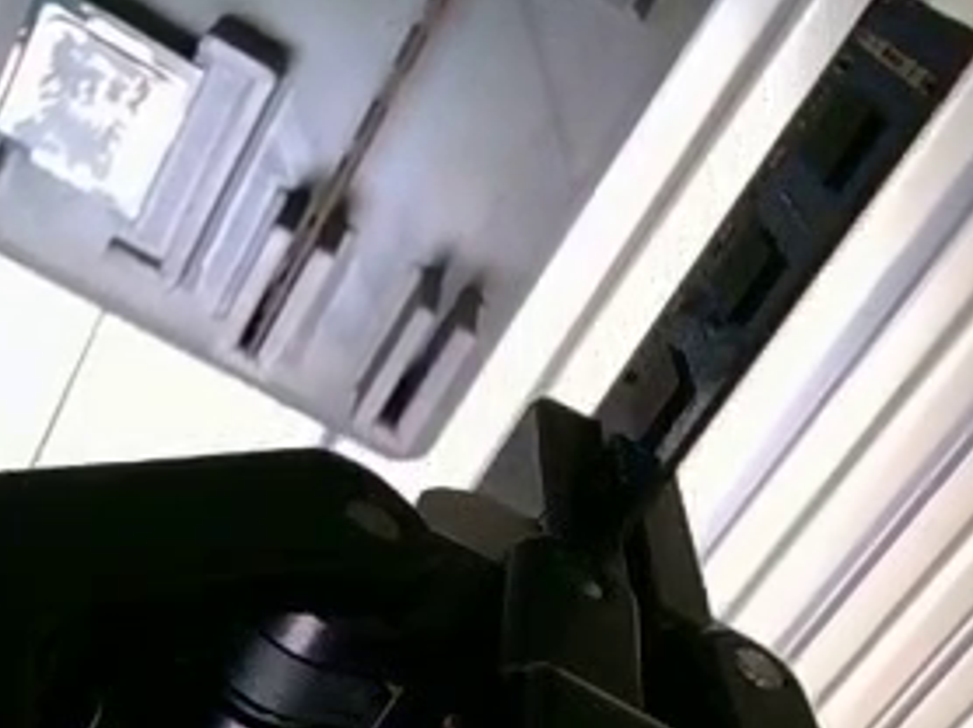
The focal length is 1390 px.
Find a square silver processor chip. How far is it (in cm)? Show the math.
Position in the image: (92, 99)
Edges: (12, 60), (169, 145)
Size in pixels = √((169 - 12)² + (145 - 60)²) = 179 px
True size ≈ 3.6 cm
Distance from the camera = focal length · true size / size in pixels = 1390 · 3.6 / 179 = 28.0 cm
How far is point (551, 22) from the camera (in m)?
0.298
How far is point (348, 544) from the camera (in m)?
0.105
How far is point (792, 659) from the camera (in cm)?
38.7
